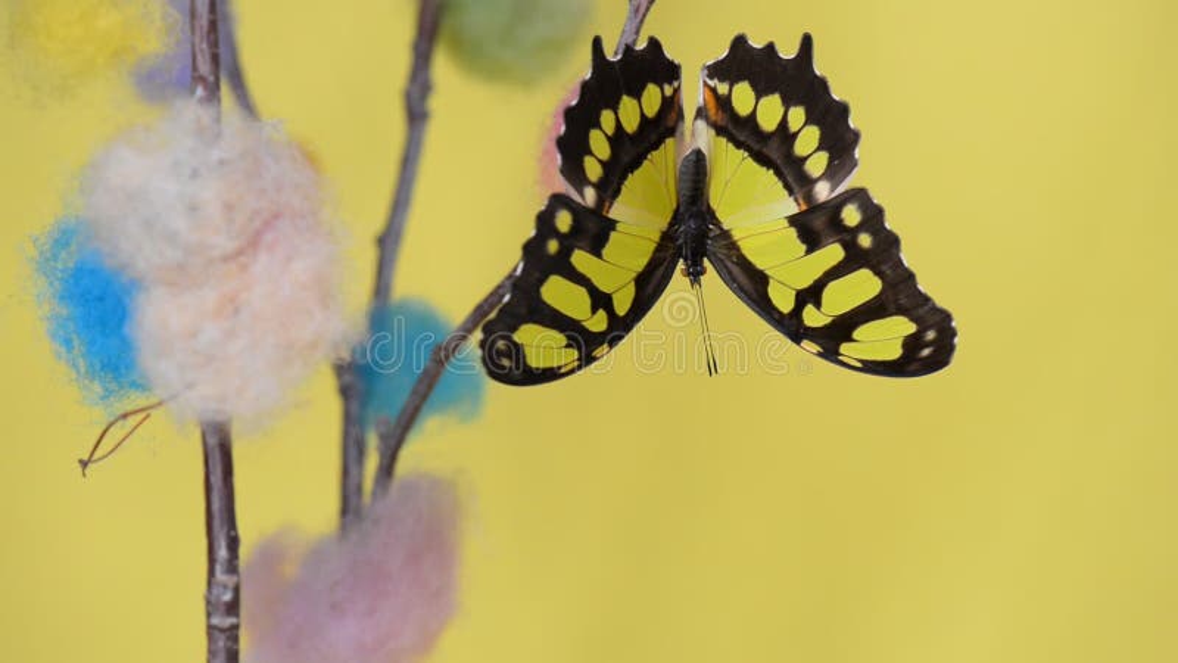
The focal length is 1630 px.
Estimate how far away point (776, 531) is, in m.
0.346
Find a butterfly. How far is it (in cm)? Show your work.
Pixel: (710, 215)
Endpoints: (542, 211), (896, 237)
Apparent size = √((896 − 542)² + (237 − 211)²) = 355 px
Actual size ≈ 6.5 cm
Depth = focal length × actual size ÷ apparent size = 1630 × 6.5 ÷ 355 = 29.8 cm
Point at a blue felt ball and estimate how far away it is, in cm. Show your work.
Pixel: (87, 314)
Endpoints: (56, 223), (120, 405)
Apparent size = √((120 − 56)² + (405 − 223)²) = 193 px
Actual size ≈ 3.4 cm
Depth = focal length × actual size ÷ apparent size = 1630 × 3.4 ÷ 193 = 28.7 cm
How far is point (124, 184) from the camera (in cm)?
28.3
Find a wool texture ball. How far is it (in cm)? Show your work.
Pixel: (218, 258)
Endpoints: (174, 111), (268, 411)
Apparent size = √((268 − 174)² + (411 − 111)²) = 314 px
Actual size ≈ 5.5 cm
Depth = focal length × actual size ÷ apparent size = 1630 × 5.5 ÷ 314 = 28.6 cm
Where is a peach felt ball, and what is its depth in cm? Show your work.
Pixel: (195, 192)
Endpoints: (83, 215), (309, 165)
Apparent size = √((309 − 83)² + (215 − 165)²) = 231 px
Actual size ≈ 4.0 cm
Depth = focal length × actual size ÷ apparent size = 1630 × 4.0 ÷ 231 = 28.2 cm
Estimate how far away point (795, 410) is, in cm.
34.2
